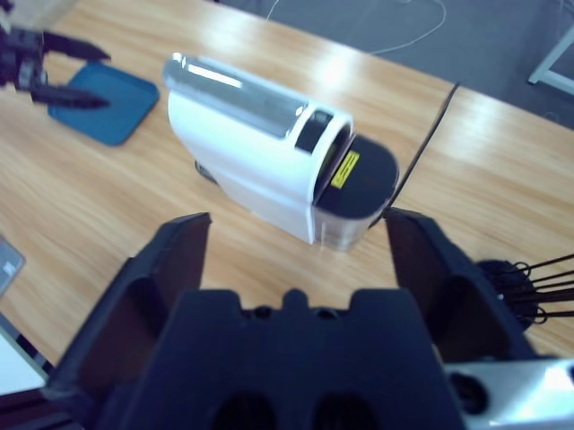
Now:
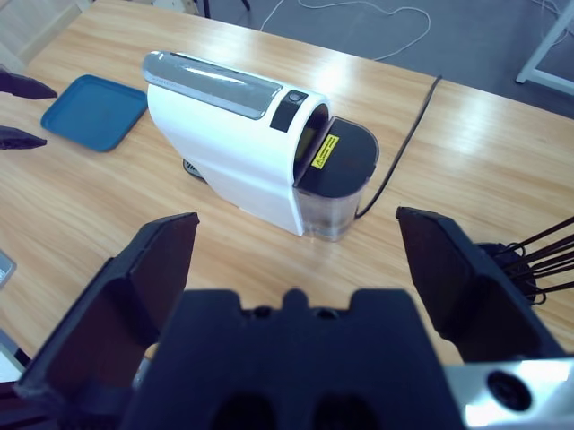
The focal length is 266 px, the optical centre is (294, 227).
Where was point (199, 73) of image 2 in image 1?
[224, 85]
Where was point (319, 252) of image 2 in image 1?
[328, 260]
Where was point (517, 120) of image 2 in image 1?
[531, 134]
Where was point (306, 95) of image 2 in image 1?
[332, 115]
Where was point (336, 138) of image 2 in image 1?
[357, 155]
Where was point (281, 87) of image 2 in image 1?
[306, 104]
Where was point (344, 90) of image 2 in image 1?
[360, 94]
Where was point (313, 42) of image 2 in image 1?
[323, 29]
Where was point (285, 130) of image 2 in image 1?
[310, 152]
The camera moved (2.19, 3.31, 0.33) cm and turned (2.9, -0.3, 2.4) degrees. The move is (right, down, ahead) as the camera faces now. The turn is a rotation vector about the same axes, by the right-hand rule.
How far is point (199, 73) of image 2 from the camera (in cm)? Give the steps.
Match in image 1: (224, 85)
Lens distortion: small
With the camera's turn undone = (224, 85) rotated by (-2.9, 0.3, -2.4) degrees = (222, 105)
Parallax in y = 105 − 73 = 32 px
Pixels from centre = 105 − 227 = -122 px
Depth = (focal length × move down − pixels from centre × move ahead) ÷ parallax = (266 × 3.31 − (-122) × 0.33) ÷ 32 = (880.46 − (-40.26)) ÷ 32 = 920.72 ÷ 32 = 28.8 cm
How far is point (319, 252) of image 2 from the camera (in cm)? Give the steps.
Match in image 1: (328, 260)
Lens distortion: small
With the camera's turn undone = (328, 260) rotated by (-2.9, 0.3, -2.4) degrees = (331, 272)
Parallax in y = 272 − 252 = 20 px
Pixels from centre = 272 − 227 = 45 px
Depth = (focal length × move down − pixels from centre × move ahead) ÷ parallax = (266 × 3.31 − 45 × 0.33) ÷ 20 = (880.46 − 14.85) ÷ 20 = 865.61 ÷ 20 = 43.3 cm
